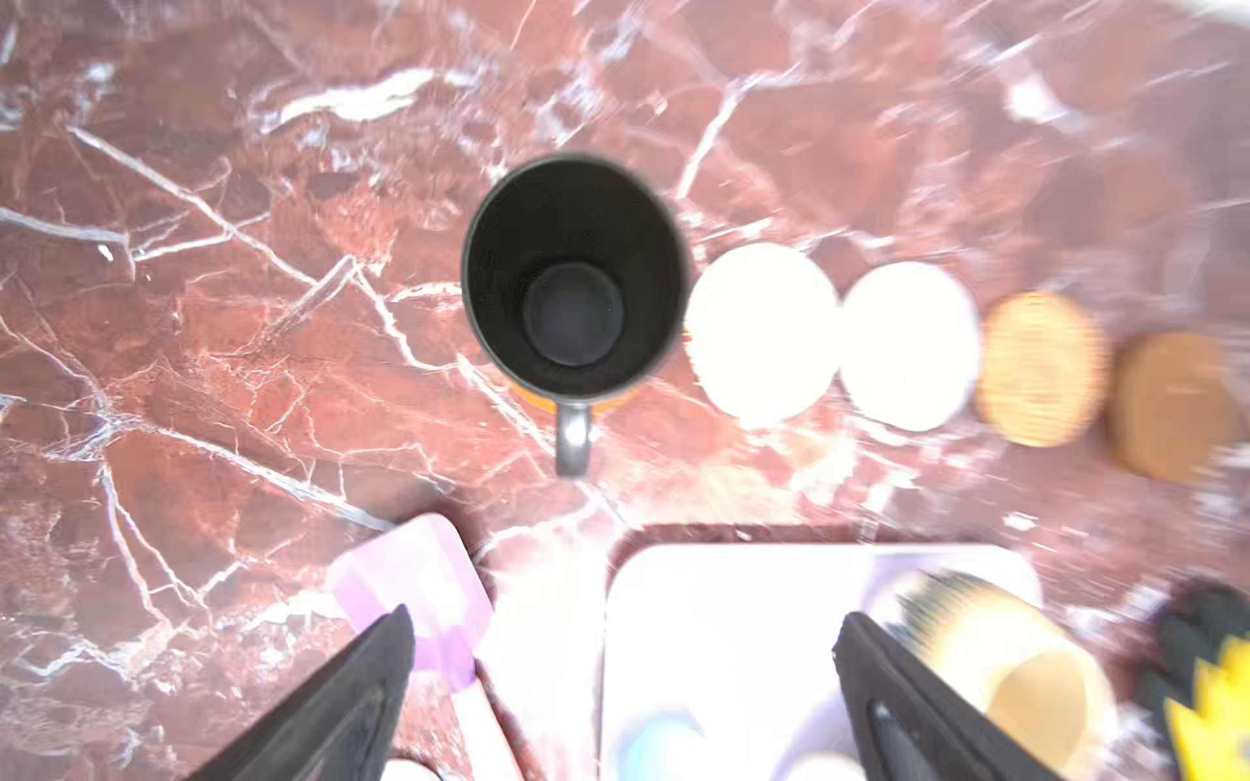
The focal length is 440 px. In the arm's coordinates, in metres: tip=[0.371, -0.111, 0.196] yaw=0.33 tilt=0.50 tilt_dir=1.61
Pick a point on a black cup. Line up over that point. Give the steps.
Black cup: at (575, 248)
Going straight down, the gripper lands at: (572, 479)
Offset right in the image ≈ 0.000 m
Offset up in the image ≈ 0.128 m
Image right, in the arm's axes = (cos(yaw), sin(yaw)) = (cos(0.33), sin(0.33)) = (0.946, 0.324)
Image up, in the arm's axes = (-sin(yaw), cos(yaw)) = (-0.324, 0.946)
Move = offset right × image right + offset up × image up = 0.000 × (0.946, 0.324) + 0.128 × (-0.324, 0.946) = (-0.041, 0.121) m
Target = tip + move = (0.371, -0.111) + (-0.041, 0.121) = (0.330, 0.010) m
Length of the move = √((-0.041)² + 0.121²) = 0.128 m
Lined up before the move (within 0.02 m)? 0.128 ≥ 0.02, so no
